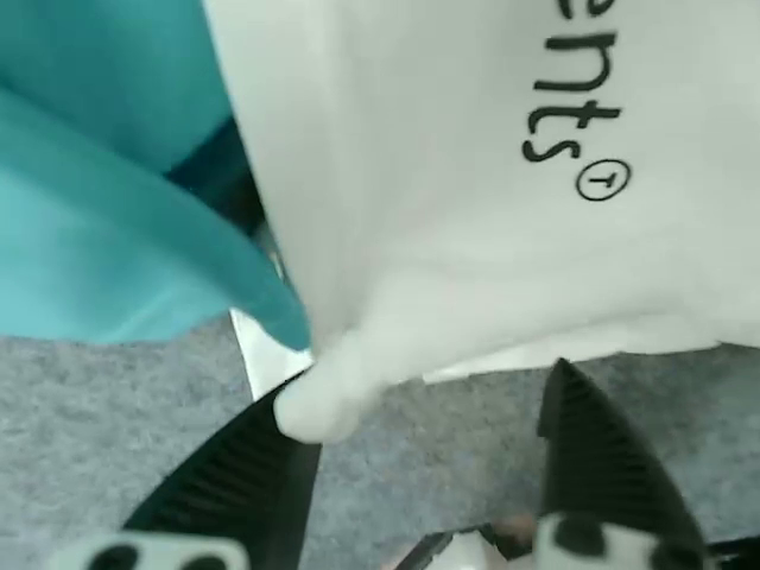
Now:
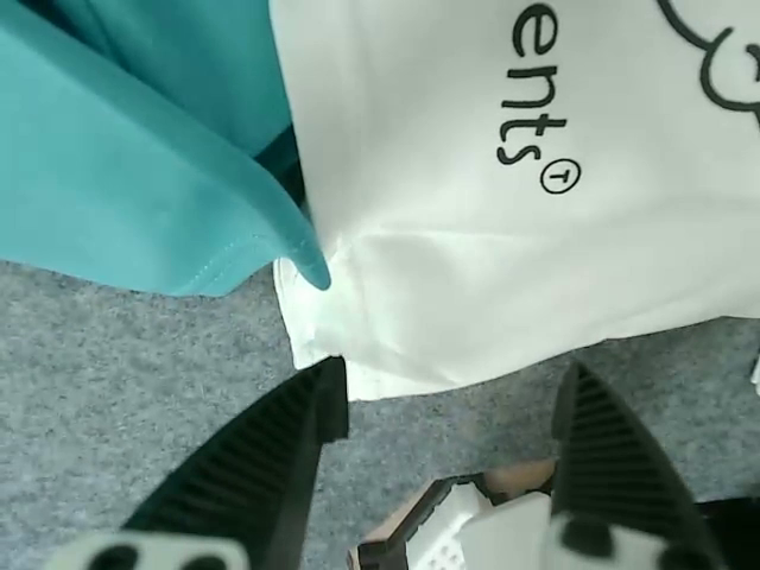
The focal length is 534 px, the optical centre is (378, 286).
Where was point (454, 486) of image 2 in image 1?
[456, 534]
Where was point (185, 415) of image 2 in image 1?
[131, 467]
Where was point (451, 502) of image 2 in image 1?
[453, 555]
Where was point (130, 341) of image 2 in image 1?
[52, 387]
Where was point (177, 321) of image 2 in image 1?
[111, 363]
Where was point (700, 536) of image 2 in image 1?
on the gripper
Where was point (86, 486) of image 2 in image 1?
[18, 546]
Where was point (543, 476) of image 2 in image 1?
hidden
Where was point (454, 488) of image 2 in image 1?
[456, 537]
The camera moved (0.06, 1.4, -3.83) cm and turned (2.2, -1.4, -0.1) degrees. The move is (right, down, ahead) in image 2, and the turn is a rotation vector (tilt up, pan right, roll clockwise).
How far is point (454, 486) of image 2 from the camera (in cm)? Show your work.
Same point in image 1: (456, 534)
Lens distortion: small
With the camera's turn undone = (456, 534) rotated by (-2.2, 1.4, 0.1) degrees = (471, 561)
Disparity in y = 561 - 486 = 75 px
Pixels from centre = 561 - 286 = 275 px
Depth = (focal length × move down - pixels from centre × move ahead) / disparity = (534 × 1.4 - 275 × (-3.83)) / 75 = (747.6 - (-1053.25)) / 75 = 1800.85 / 75 = 24.0 cm
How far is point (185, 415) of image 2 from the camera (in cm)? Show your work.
Same point in image 1: (131, 467)
Lens distortion: small
With the camera's turn undone = (131, 467) rotated by (-2.2, 1.4, 0.1) degrees = (143, 488)
Disparity in y = 488 - 415 = 73 px
Pixels from centre = 488 - 286 = 202 px
Depth = (focal length × move down - pixels from centre × move ahead) / disparity = (534 × 1.4 - 202 × (-3.83)) / 73 = (747.6 - (-773.66)) / 73 = 1521.26 / 73 = 20.8 cm
